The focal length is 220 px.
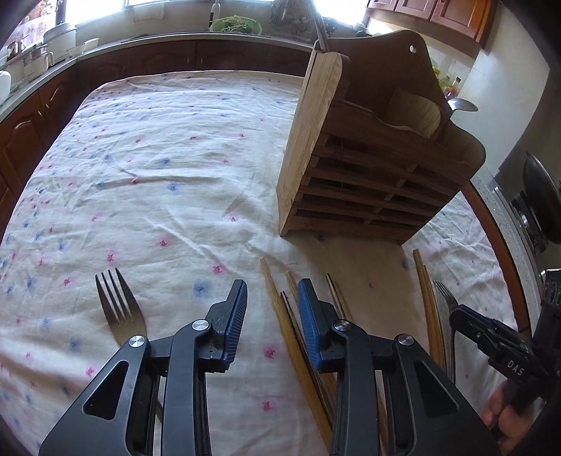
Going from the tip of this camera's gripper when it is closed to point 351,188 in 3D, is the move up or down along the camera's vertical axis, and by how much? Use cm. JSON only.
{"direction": "up", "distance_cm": 6.2}

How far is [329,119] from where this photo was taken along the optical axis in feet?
0.30

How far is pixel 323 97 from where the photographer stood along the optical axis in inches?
3.67

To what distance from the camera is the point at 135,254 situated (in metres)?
0.14

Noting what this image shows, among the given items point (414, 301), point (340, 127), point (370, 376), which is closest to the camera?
point (370, 376)

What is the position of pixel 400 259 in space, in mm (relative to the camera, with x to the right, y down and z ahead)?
(130, 29, 186)

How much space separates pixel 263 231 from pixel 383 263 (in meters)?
0.11

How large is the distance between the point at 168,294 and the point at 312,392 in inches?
4.48

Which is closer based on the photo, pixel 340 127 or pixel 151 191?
pixel 340 127

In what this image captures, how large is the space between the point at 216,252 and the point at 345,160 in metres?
0.11

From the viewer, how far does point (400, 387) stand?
48 millimetres

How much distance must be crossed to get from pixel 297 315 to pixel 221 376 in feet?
0.21

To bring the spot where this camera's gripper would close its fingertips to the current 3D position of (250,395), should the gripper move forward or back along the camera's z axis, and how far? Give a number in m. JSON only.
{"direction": "back", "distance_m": 0.028}

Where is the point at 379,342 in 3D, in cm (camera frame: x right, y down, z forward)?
(4.5, 4.6, 7.2)

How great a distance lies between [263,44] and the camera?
2.409ft

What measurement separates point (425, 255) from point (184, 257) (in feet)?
0.79

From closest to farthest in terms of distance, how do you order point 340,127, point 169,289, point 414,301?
point 340,127
point 169,289
point 414,301

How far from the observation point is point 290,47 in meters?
0.76

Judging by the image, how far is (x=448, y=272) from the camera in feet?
0.63

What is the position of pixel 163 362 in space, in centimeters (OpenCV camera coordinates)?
(-4.1, 5.1, 6.4)

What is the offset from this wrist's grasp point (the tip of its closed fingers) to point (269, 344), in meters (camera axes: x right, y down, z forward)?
(0.000, 0.038, -0.007)

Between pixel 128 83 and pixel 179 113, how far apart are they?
0.657 ft

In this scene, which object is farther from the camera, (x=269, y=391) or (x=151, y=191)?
(x=151, y=191)

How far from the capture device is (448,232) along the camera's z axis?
0.770ft

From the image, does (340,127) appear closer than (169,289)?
Yes

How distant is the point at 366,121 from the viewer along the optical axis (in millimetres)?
90

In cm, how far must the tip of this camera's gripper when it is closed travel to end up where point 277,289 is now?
1.8
